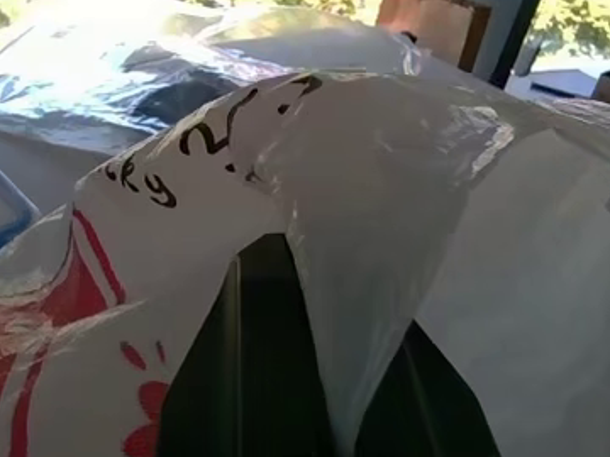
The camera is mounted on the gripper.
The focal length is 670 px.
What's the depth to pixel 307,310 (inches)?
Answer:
2.8 inches.
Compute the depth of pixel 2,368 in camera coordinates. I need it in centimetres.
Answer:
Estimated at 12.7 centimetres.
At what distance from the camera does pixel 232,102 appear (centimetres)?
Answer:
The camera is 12.7 centimetres from pixel 232,102.
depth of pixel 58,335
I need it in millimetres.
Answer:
I'd say 126 millimetres.
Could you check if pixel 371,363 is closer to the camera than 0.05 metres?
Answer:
no
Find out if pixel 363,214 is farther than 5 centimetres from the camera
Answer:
yes
